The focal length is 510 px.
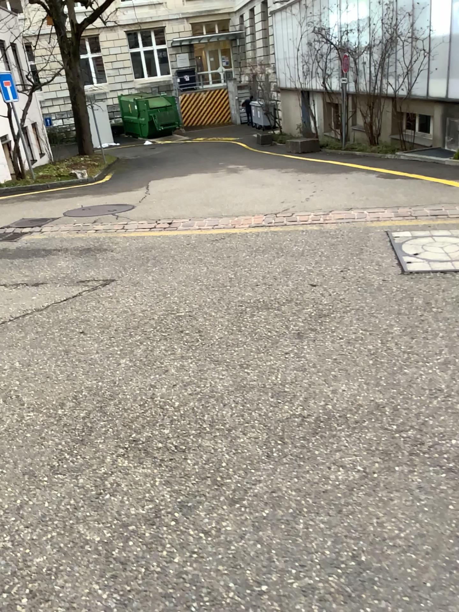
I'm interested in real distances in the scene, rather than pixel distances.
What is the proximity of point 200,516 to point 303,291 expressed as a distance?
217cm

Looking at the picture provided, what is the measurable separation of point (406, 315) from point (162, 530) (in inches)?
83.4

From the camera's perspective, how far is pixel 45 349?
3232 mm

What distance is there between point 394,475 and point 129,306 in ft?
7.67

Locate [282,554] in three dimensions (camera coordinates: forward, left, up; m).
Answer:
(1.71, -0.18, -0.86)

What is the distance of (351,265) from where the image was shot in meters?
4.19

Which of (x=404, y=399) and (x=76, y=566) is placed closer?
(x=76, y=566)

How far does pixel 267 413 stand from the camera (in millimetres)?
2439

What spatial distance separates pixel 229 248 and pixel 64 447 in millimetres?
2886

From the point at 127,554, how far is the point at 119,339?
5.48ft

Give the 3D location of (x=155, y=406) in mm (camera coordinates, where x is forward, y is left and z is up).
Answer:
(2561, 370, -543)

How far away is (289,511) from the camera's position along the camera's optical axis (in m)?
1.87

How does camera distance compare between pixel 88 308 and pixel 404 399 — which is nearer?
pixel 404 399

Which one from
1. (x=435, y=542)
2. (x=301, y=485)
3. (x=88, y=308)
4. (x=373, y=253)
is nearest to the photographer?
(x=435, y=542)

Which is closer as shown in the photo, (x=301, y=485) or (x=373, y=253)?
(x=301, y=485)

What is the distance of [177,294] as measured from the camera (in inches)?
154

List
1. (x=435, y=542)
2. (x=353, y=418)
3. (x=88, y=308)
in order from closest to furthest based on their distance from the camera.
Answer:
(x=435, y=542)
(x=353, y=418)
(x=88, y=308)

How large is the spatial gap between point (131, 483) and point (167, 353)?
1059 millimetres

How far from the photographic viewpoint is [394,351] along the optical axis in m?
2.87

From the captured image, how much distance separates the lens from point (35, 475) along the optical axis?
2.17 meters

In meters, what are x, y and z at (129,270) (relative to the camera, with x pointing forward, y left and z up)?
(4.51, 0.89, 0.26)

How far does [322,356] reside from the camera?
2885mm

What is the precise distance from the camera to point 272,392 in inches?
102
